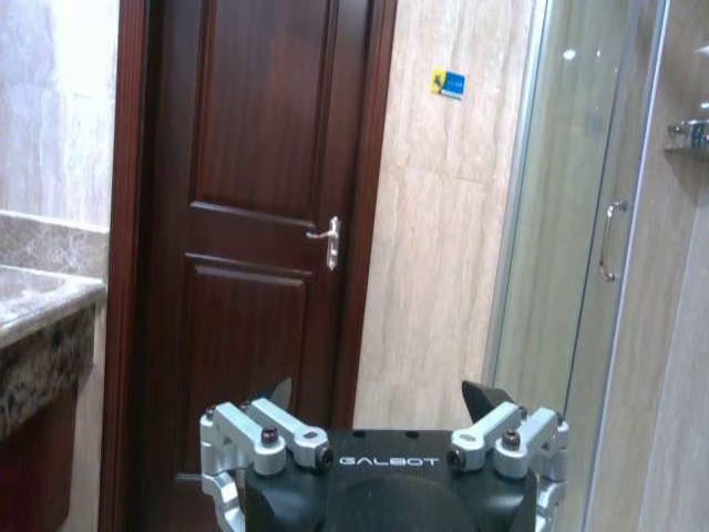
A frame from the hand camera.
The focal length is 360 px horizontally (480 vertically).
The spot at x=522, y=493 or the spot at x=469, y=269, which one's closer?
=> the spot at x=522, y=493
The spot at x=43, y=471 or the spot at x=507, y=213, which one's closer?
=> the spot at x=43, y=471
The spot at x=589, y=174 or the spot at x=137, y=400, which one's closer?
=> the spot at x=589, y=174
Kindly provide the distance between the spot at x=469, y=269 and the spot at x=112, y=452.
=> 1283 mm
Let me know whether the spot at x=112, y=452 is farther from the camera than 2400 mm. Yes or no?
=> no
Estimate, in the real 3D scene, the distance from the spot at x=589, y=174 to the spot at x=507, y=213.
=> 335 mm
